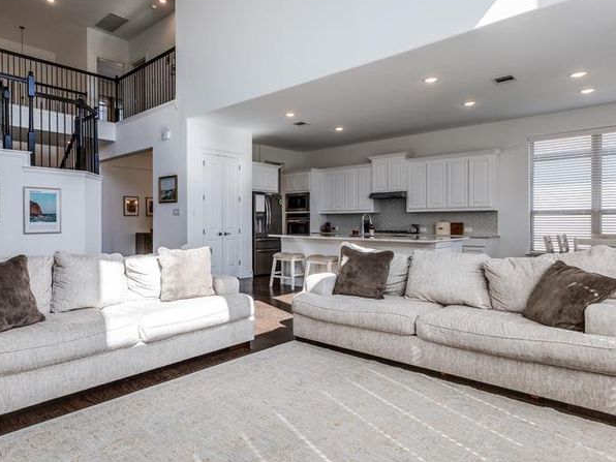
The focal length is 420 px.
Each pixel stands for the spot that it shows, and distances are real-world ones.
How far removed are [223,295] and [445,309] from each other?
1803mm

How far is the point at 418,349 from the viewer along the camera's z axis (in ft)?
10.7

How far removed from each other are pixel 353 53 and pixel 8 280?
3970mm

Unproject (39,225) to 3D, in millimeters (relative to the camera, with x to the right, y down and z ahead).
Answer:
(-3610, -69, 5241)

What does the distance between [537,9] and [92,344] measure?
13.9ft

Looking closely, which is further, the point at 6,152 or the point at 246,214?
the point at 246,214

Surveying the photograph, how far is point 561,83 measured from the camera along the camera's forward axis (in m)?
5.73

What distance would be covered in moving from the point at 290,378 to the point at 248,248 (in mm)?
5233

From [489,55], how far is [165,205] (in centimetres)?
528

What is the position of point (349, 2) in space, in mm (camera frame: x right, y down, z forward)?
(424, -2497, 4742)

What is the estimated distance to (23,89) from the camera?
25.5 feet

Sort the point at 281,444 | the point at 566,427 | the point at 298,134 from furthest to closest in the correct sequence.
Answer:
the point at 298,134 → the point at 566,427 → the point at 281,444

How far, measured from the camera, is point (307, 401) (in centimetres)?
268

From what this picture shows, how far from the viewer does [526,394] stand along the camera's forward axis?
2976 millimetres

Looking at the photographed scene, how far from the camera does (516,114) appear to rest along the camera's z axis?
735 centimetres

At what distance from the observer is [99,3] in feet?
26.8

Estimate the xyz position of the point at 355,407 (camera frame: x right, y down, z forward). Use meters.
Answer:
(0.26, 1.06, 2.63)

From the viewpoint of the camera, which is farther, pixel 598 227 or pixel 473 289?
pixel 598 227

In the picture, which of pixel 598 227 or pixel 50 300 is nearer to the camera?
pixel 50 300

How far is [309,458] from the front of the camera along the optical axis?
2.05m

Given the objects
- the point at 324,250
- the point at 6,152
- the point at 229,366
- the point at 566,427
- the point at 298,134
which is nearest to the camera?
the point at 566,427

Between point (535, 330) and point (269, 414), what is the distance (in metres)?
1.74

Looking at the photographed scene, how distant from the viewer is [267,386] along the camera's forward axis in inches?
113
